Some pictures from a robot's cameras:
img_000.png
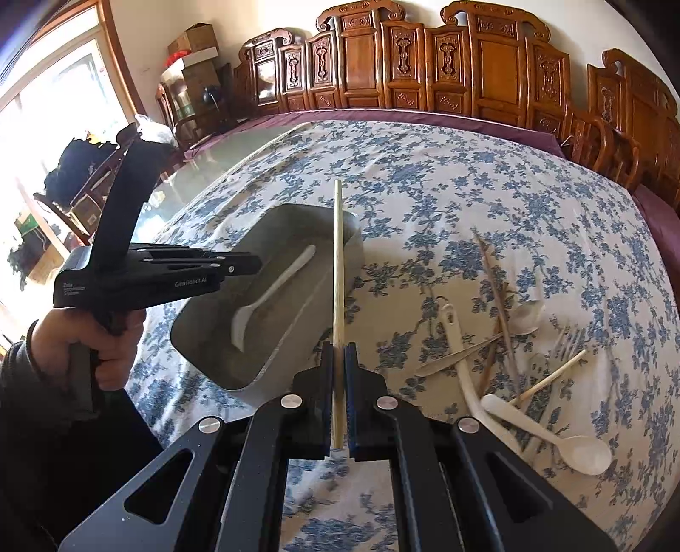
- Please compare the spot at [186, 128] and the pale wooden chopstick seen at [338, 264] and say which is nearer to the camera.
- the pale wooden chopstick seen at [338, 264]
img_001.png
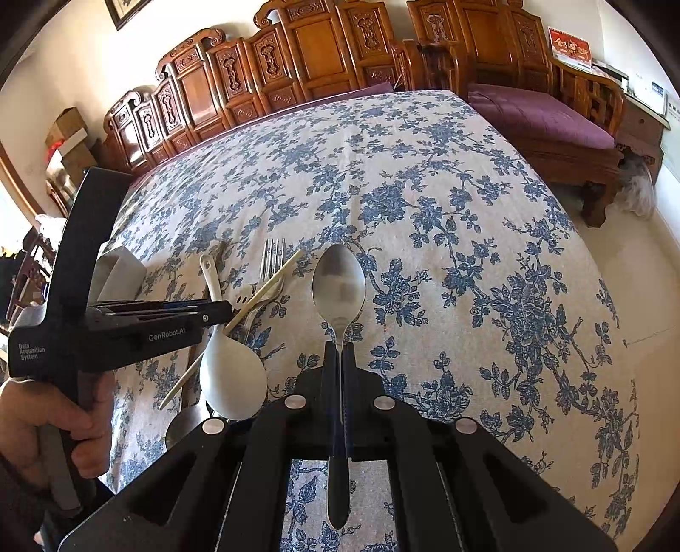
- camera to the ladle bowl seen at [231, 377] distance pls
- about 0.150 metres
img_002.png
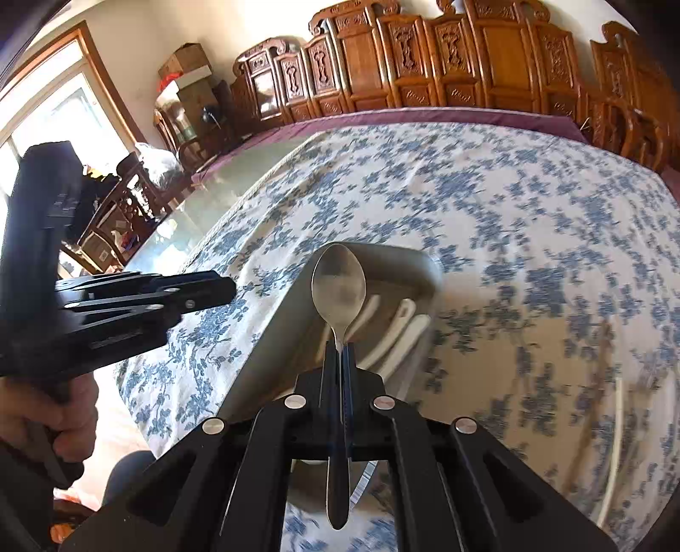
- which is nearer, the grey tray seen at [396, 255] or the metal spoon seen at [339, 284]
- the metal spoon
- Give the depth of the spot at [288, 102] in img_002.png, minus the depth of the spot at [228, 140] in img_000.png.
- 0.482 metres
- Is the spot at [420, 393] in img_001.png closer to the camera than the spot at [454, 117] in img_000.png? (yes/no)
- yes
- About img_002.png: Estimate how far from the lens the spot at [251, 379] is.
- about 0.196 metres
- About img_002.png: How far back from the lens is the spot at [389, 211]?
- about 0.342 metres
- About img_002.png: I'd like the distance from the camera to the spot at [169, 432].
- about 0.227 metres
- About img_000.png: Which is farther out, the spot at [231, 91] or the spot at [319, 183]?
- the spot at [231, 91]
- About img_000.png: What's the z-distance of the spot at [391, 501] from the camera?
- about 0.143 metres
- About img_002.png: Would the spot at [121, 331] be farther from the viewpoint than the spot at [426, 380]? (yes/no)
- no
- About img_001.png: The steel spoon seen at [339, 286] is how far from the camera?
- about 0.142 metres
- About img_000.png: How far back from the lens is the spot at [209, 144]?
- about 1.280 metres
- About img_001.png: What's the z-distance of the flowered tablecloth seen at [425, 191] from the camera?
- about 0.251 metres
